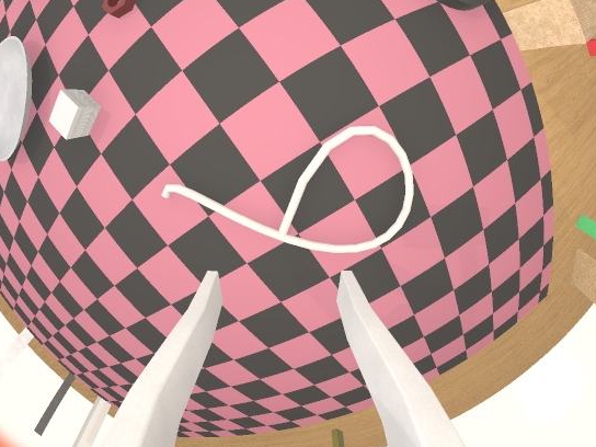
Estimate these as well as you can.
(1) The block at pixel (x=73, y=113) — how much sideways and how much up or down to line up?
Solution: 6.2 in to the left, then 4.0 in up
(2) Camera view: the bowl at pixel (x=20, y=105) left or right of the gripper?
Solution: Left
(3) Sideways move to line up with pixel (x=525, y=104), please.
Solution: 9.3 in to the right
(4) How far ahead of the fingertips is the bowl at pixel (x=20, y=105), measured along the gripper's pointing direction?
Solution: 3.3 in
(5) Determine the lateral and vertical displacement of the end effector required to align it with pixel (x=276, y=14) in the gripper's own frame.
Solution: 0.1 in to the left, then 6.3 in up
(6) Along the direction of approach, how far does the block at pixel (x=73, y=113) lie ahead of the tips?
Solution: 2.1 in
